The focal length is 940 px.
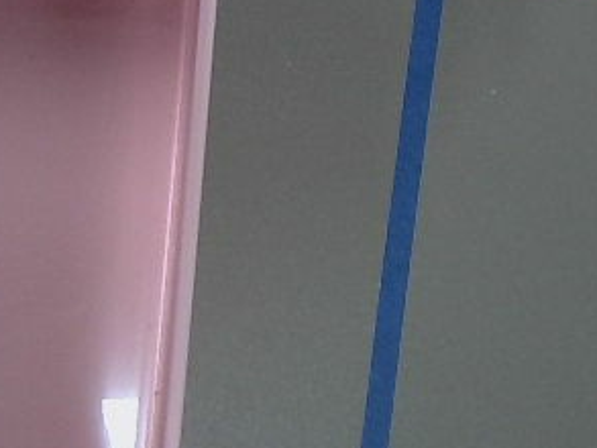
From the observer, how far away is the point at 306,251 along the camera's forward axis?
0.347 metres

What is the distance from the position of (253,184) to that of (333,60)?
5.4 cm

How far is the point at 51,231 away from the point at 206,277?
0.057 metres

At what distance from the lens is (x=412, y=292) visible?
0.352 m

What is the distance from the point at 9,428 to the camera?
1.125ft

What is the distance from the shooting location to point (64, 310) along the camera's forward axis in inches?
13.37

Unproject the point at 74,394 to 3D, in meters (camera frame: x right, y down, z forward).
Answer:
(-0.080, 0.060, 0.343)

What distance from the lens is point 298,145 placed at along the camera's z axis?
0.342 meters

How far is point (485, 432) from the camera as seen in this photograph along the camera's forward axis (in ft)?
1.185

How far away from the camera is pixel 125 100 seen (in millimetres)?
333

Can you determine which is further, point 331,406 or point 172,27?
point 331,406

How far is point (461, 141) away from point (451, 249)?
1.58 inches

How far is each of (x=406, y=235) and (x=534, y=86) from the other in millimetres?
73

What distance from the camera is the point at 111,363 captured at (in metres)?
0.343

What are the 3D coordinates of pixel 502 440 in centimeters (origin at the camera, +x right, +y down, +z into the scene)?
(7.6, 8.1, 36.2)

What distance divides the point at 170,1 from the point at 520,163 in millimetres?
142

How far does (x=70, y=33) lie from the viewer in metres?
0.328

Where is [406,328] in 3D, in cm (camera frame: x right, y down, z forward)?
(4.0, 3.8, 35.4)

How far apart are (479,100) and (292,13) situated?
7.6 centimetres

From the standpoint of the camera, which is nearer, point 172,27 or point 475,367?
point 172,27
